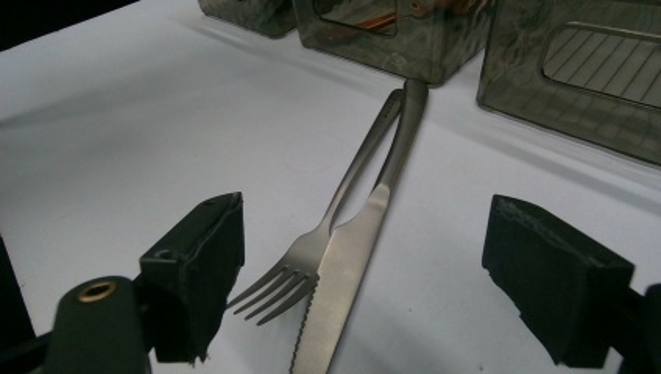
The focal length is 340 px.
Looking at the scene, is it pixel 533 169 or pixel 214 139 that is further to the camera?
pixel 214 139

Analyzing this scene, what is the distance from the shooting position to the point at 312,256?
166mm

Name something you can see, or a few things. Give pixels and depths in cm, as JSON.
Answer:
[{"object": "fork", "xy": [329, 218], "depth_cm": 18.0}]

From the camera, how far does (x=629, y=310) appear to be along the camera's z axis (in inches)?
2.45

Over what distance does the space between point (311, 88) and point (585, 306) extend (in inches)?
9.29

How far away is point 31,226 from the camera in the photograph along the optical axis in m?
0.21

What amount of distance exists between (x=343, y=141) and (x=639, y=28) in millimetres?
149

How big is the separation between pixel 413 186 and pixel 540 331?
0.12 m

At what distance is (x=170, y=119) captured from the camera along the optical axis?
270 mm

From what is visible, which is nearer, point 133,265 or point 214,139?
point 133,265

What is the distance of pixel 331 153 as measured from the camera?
0.21 meters

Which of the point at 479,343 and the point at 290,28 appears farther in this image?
the point at 290,28

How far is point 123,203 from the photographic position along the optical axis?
21.3 centimetres

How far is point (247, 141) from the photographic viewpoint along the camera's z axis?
9.26 inches

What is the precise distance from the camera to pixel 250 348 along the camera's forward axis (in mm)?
142

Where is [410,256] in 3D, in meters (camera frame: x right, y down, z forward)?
(0.038, 0.032, 0.158)

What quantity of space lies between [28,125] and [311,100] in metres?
0.26

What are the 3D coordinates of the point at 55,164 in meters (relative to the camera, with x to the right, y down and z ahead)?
(-0.206, -0.018, 0.252)
